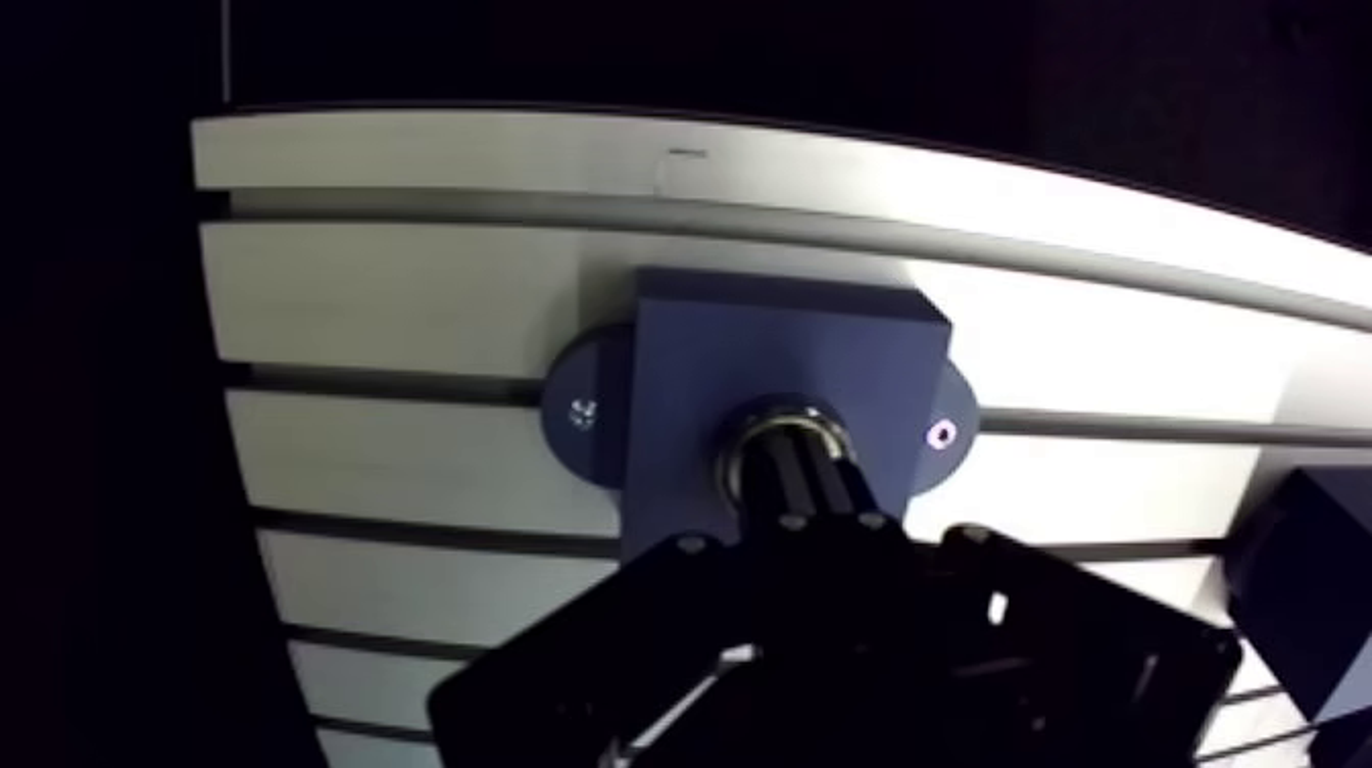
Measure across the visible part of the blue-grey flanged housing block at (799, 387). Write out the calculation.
True span: about 10.3 cm
Edge pixels: (545, 431), (949, 362)
Span in pixels = sqrt((949 - 545)^2 + (431 - 362)^2) = 410 px
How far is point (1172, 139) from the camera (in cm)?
18.1
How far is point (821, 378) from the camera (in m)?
0.181
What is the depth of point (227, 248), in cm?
18.6
